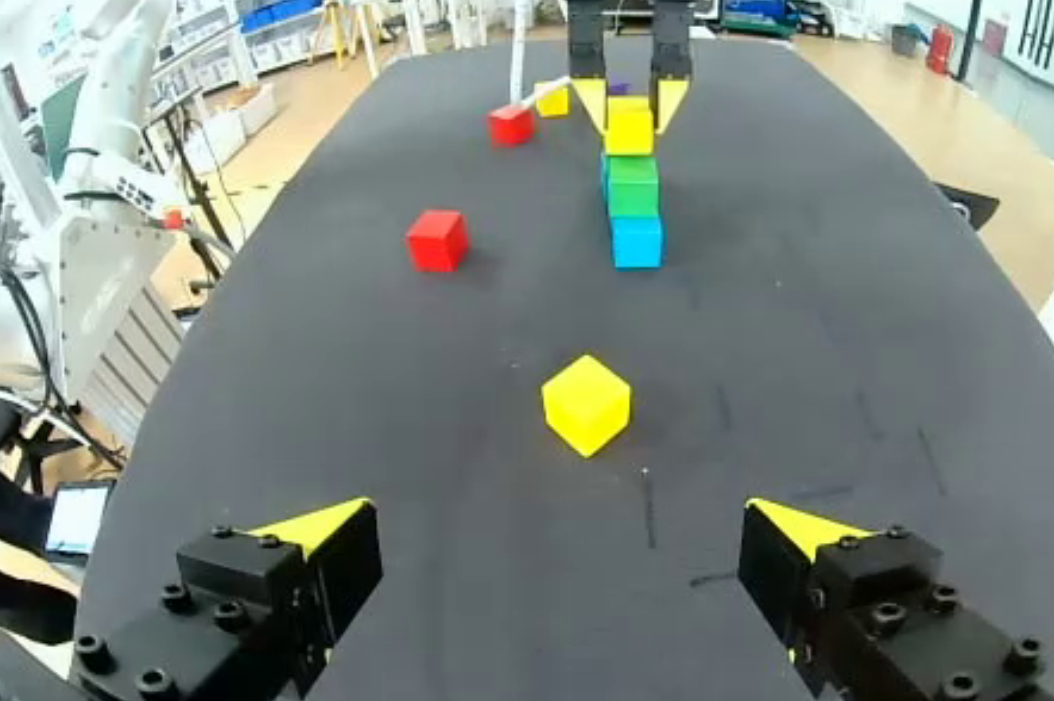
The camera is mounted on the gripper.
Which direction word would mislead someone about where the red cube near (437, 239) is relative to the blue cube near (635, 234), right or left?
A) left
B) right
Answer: B
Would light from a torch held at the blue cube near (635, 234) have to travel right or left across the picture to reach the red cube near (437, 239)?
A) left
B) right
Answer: A
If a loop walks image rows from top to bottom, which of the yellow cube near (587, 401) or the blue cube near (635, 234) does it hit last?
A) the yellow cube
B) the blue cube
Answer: A
